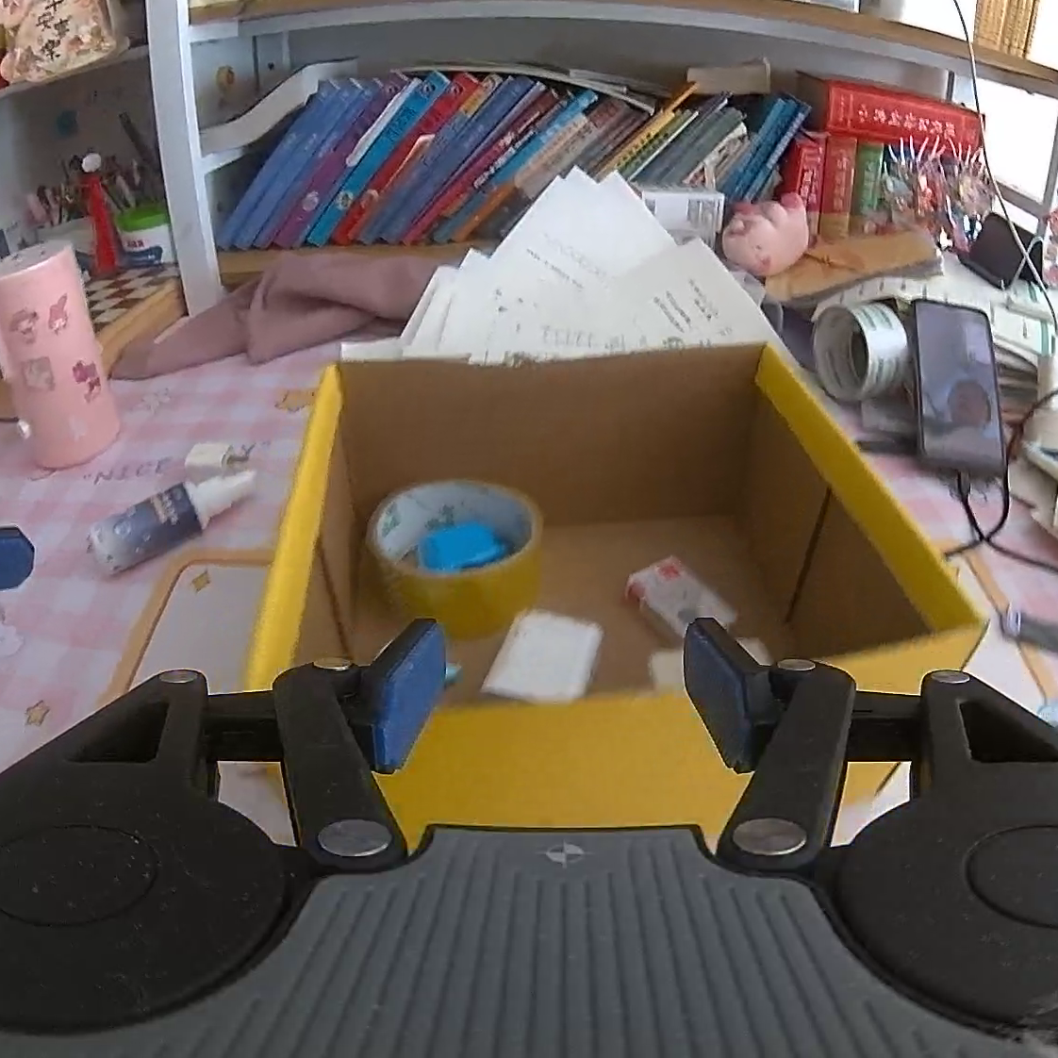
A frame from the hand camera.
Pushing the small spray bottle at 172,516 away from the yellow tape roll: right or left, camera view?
Left.
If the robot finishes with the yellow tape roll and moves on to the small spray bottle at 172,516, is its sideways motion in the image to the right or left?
Left.
